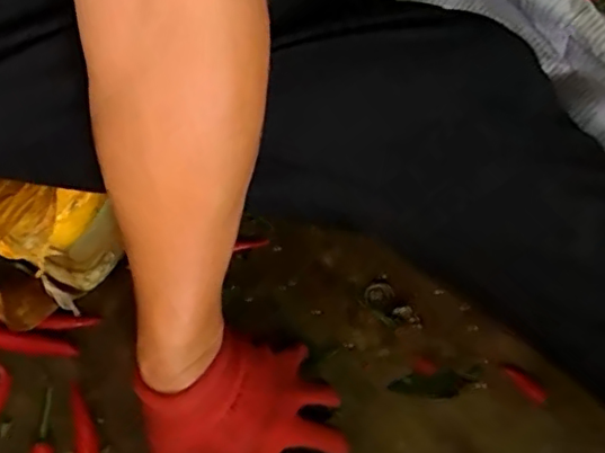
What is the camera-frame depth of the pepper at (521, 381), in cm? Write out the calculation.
Opposite edges: (504, 364), (544, 401)
Physical size across the view ~ 4.3 cm
Size in the image = sqrt((544 - 504)**2 + (401 - 364)**2) = 54 px
Focal length ~ 660 px
Depth = focal length * physical size / size in the image = 660 * 4.3 / 54 = 52.6 cm
